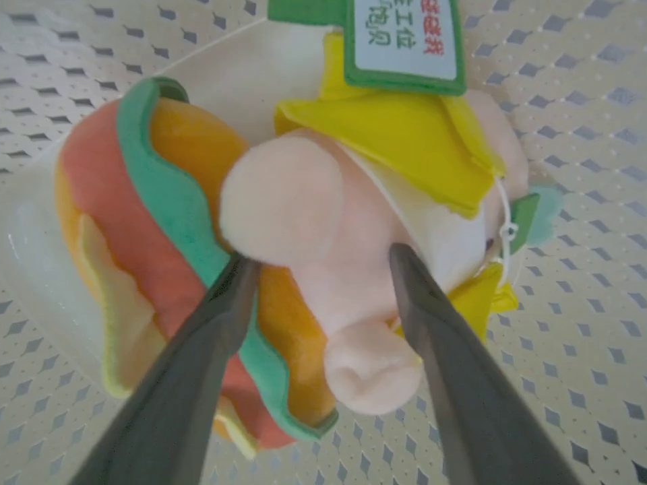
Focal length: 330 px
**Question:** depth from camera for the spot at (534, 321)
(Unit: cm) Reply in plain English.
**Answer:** Judging by eye, the spot at (534, 321) is 16.1 centimeters from the camera.

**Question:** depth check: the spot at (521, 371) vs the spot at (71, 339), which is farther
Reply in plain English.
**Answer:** Of the spot at (521, 371) and the spot at (71, 339), the camera is farther from the spot at (71, 339).

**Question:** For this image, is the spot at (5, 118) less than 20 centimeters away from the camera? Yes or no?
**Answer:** Yes

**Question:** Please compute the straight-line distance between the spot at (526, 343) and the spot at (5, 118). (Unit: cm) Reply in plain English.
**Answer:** The actual distance between the spot at (526, 343) and the spot at (5, 118) is close to 24.8 centimeters.

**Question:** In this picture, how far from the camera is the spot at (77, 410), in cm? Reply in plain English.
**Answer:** From where the picture was taken, the spot at (77, 410) is about 17.6 centimeters away.

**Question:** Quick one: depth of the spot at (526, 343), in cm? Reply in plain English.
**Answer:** The spot at (526, 343) lies at roughly 16.3 centimeters from the camera.

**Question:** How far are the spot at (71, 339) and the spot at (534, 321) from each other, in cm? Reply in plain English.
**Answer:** The distance of the spot at (71, 339) from the spot at (534, 321) is about 24.9 centimeters.

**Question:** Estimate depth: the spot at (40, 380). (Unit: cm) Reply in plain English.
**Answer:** In camera coordinates, the spot at (40, 380) has a depth of 16.7 centimeters.

